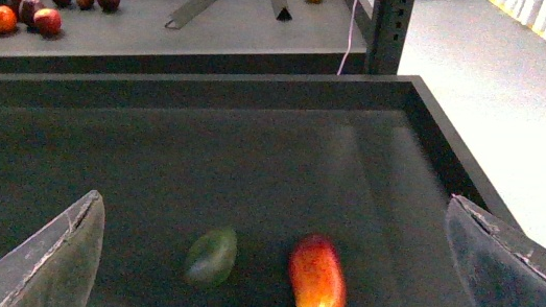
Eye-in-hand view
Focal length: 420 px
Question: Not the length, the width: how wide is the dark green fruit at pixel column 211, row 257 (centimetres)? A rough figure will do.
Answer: about 6 centimetres

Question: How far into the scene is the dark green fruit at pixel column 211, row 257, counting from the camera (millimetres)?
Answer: about 511 millimetres

